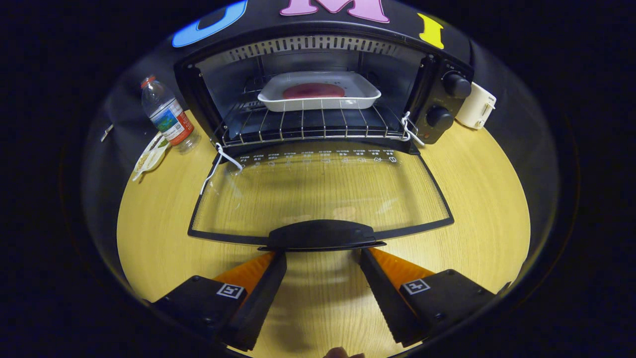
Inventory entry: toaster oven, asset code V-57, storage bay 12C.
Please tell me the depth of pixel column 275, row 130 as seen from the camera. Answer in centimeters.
Roughly 18.5cm

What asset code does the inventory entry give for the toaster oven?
The inventory entry gives the asset code V-57.

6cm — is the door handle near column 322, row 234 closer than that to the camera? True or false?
False

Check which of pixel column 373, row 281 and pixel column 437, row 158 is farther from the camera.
Pixel column 437, row 158

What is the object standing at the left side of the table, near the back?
It is a clear plastic bottle with a colourful label.

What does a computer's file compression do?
It encodes a file's data more compactly so that it takes up less storage space.

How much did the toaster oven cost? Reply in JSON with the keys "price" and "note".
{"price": null, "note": "The photo doesn't show what the toaster oven cost, so I can't tell."}

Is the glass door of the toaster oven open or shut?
The glass door is open, folded down towards the camera.

